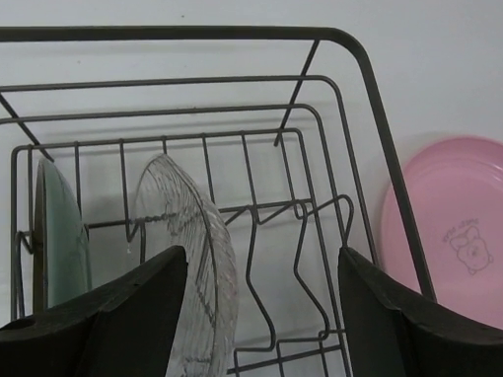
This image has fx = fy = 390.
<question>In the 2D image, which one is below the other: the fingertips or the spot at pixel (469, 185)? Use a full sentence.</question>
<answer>The fingertips appear below the spot at pixel (469, 185) in the 2D image.</answer>
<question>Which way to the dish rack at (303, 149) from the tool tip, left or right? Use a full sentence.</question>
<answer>To bring the tool in line with the dish rack at (303, 149), nudge it right.</answer>
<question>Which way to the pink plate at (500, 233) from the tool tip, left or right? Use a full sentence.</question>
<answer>To bring the tool in line with the pink plate at (500, 233), nudge it right.</answer>
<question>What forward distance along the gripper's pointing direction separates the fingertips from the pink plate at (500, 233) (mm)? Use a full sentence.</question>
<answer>Along the tool axis, the pink plate at (500, 233) sits beyond the tool tip by 127 mm.</answer>
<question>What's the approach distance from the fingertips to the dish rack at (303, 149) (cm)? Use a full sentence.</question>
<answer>Moving straight along its axis, the tool tip reaches the level of the dish rack at (303, 149) after 17.2 cm.</answer>
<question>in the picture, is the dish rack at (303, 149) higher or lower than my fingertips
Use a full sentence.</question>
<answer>In the picture, the dish rack at (303, 149) appears higher than the fingertips.</answer>
